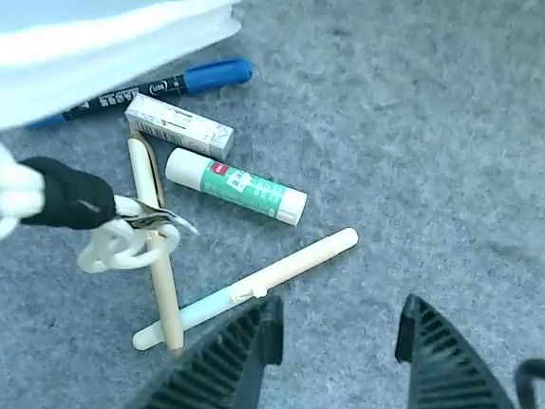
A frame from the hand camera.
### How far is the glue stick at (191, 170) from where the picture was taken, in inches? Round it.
Maybe 10 inches.

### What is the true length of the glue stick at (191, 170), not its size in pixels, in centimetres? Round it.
8 centimetres.

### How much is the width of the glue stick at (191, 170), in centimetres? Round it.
Something like 2 centimetres.

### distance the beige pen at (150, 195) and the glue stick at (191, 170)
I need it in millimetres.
About 30 millimetres apart.

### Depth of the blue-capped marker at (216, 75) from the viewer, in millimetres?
Its depth is about 261 millimetres.

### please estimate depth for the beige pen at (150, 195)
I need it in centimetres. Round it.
The camera is 26 centimetres from the beige pen at (150, 195).

